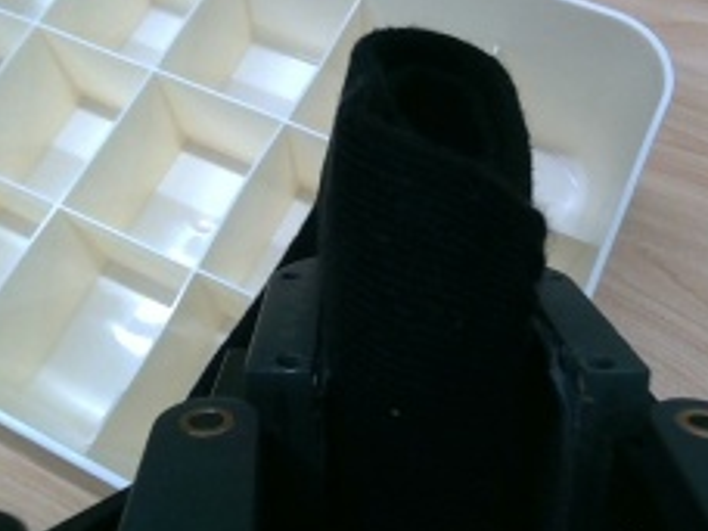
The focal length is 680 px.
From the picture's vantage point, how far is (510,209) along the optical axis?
6.6 centimetres

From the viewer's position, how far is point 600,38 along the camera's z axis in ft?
0.75

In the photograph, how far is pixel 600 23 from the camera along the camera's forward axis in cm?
22.4

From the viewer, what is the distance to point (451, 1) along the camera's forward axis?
9.65 inches

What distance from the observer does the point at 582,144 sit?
27.2 cm

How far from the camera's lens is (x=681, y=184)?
278 millimetres

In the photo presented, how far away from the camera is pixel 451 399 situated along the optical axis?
7.1 cm

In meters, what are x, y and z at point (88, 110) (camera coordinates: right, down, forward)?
(-0.120, -0.070, 0.305)

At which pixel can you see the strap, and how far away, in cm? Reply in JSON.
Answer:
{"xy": [430, 209], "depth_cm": 6.6}

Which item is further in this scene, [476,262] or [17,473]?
[17,473]

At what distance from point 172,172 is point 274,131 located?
0.06 meters

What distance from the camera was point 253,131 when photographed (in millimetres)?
260

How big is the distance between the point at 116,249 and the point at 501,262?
0.21m

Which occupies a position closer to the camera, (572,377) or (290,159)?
(572,377)

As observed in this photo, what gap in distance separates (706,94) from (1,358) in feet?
1.00

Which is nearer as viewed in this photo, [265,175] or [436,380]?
[436,380]

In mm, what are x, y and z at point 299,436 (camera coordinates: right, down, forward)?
(-6, 19, 74)

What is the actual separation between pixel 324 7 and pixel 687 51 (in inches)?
6.50
